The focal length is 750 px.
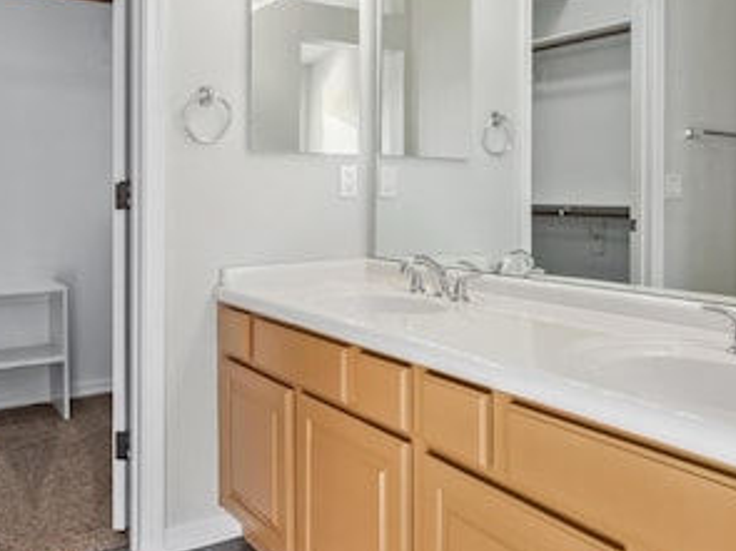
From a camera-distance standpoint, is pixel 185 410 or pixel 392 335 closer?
pixel 392 335

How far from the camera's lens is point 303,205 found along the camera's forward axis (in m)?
2.45

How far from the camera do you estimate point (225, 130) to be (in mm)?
2271

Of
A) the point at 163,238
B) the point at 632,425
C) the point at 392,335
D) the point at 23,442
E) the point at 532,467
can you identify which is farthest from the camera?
the point at 23,442

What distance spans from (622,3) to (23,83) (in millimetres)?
3064

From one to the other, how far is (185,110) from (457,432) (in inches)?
52.2

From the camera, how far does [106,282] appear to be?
13.1 feet

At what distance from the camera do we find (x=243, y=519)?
7.39 ft

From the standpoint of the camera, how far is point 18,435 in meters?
3.38

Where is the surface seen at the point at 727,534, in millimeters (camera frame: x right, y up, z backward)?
(434, -308, -950)

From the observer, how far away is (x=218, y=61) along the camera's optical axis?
224 centimetres

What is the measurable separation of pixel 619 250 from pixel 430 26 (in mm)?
996

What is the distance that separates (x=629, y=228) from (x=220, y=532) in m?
1.53

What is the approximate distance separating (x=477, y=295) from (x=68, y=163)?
8.59ft

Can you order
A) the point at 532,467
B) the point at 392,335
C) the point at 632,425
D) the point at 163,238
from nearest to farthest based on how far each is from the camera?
the point at 632,425, the point at 532,467, the point at 392,335, the point at 163,238

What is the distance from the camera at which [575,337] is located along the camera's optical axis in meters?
1.49

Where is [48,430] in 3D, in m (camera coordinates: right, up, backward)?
(-1.44, -0.68, -3.47)

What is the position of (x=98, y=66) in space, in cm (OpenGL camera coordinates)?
(-143, 111, -383)

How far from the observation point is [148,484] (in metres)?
2.28

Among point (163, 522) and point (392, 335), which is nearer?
point (392, 335)

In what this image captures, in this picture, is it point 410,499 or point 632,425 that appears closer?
point 632,425

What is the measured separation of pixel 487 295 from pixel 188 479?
1.07m

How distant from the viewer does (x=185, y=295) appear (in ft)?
7.45
